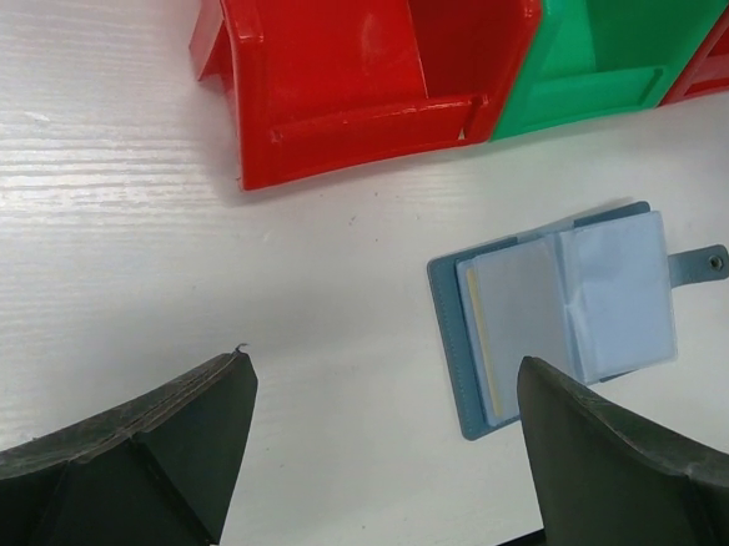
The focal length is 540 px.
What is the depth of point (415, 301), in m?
0.279
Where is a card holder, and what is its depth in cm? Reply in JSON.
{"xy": [557, 293], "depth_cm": 31.7}
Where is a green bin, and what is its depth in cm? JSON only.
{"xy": [612, 50], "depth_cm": 28.0}
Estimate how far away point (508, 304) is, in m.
0.302
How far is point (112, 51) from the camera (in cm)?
20.7
